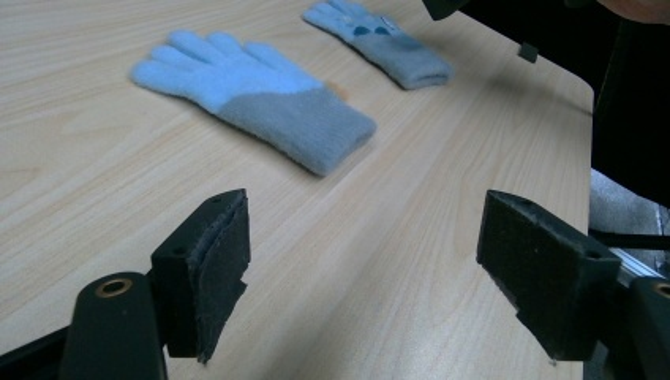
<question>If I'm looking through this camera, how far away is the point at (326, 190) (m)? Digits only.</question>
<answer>0.174</answer>
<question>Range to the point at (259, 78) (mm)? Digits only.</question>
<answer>201</answer>
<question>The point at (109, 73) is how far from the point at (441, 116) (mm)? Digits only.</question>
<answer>211</answer>
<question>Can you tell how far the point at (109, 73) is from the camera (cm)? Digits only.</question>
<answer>18.4</answer>
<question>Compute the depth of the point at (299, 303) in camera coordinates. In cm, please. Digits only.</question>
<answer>13.4</answer>
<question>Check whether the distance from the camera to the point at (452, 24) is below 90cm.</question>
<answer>yes</answer>
